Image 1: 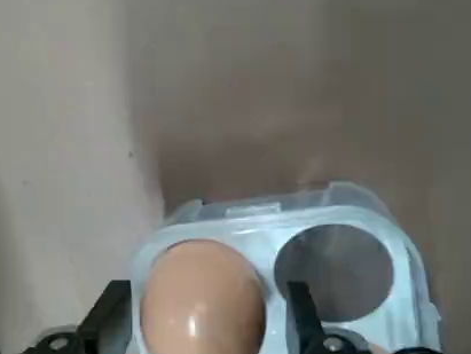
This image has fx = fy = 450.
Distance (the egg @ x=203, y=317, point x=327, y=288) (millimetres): 62
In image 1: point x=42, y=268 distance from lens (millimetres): 208
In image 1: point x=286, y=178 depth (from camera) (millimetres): 177
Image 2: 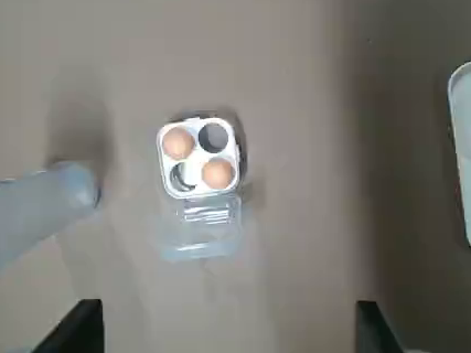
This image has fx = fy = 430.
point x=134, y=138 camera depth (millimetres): 607
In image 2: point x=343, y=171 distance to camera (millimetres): 585
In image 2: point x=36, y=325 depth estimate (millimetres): 664
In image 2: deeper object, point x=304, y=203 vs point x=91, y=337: point x=304, y=203
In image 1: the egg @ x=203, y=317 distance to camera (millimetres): 133
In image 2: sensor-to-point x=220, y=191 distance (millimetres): 571
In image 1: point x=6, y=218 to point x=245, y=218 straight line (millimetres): 119
